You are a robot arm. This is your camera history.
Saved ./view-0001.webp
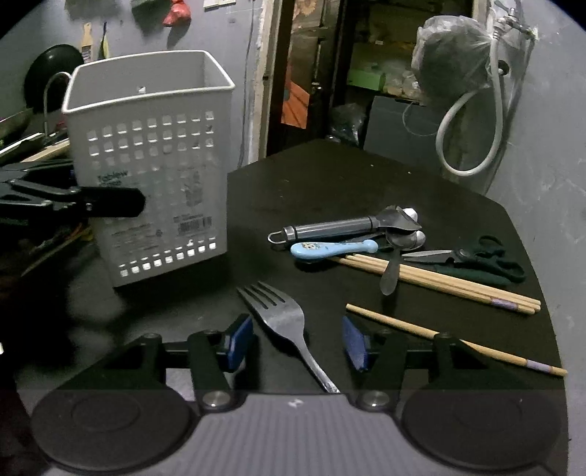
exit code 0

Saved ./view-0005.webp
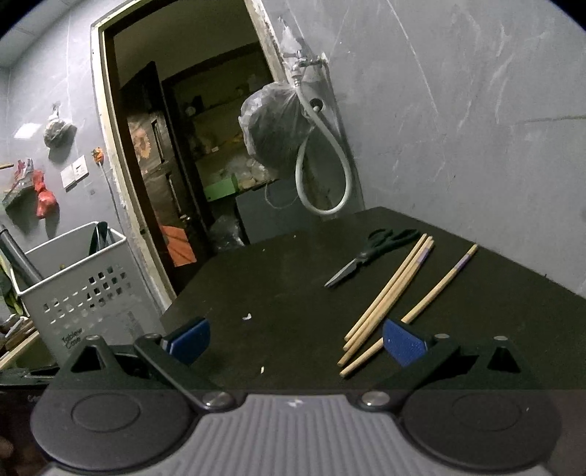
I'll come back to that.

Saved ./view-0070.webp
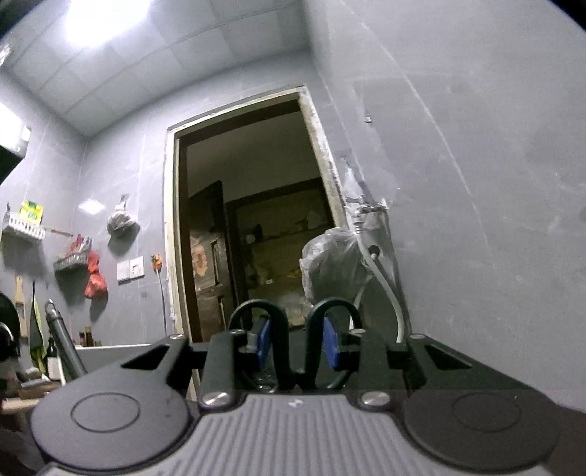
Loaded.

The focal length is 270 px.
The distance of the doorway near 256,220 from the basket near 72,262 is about 164.4 cm.
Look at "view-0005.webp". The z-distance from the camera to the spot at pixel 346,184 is 85.3 cm.
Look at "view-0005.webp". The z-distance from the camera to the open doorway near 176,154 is 162.9 cm.
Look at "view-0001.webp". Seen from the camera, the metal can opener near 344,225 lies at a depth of 26.5 cm.
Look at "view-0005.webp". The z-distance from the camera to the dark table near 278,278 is 41.9 cm.
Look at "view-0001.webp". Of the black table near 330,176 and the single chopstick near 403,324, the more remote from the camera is the black table.
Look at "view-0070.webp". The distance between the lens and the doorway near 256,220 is 243.6 cm.
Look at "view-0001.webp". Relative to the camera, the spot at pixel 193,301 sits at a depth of 19.0 cm.
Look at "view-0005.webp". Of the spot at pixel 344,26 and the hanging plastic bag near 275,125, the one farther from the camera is the hanging plastic bag near 275,125.
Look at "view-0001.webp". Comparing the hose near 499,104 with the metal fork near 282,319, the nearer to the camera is the metal fork.
